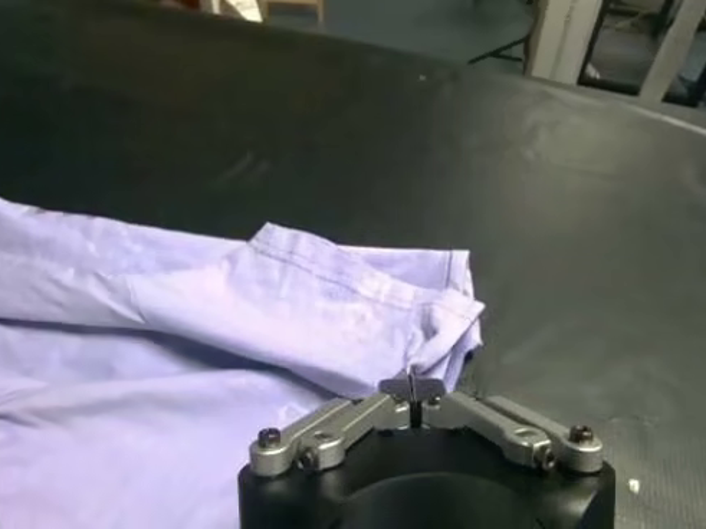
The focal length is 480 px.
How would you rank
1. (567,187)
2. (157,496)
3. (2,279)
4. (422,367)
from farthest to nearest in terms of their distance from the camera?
1. (567,187)
2. (2,279)
3. (422,367)
4. (157,496)

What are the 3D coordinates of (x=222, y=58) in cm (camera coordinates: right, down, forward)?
(-13.9, -22.0, 51.9)

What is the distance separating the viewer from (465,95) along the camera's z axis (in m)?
0.469

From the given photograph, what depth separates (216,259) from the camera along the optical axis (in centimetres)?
30.0

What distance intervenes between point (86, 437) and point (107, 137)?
27.7 cm

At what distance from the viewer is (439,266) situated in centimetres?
29.7

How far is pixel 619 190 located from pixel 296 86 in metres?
0.314

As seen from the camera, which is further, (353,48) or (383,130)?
(353,48)

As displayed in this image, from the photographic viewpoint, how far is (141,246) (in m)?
0.301

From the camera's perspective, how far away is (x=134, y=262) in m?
0.296

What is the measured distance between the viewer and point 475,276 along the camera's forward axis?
30.9cm

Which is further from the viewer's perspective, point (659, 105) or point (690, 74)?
point (690, 74)

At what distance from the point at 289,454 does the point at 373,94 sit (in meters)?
0.394

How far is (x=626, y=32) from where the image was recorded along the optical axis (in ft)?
8.730

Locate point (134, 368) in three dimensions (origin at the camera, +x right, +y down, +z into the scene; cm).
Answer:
(-11.6, 5.6, 26.0)

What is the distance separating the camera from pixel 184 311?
0.259 metres

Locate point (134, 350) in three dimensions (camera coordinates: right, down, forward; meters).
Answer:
(-0.120, 0.047, 0.268)

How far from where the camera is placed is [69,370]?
259 mm

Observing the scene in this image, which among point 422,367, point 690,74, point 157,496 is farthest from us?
point 690,74

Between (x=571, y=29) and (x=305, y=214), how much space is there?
101.5 cm

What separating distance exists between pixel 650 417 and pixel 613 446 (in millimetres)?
30

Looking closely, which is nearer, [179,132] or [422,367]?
[422,367]

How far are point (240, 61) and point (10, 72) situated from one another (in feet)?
0.726
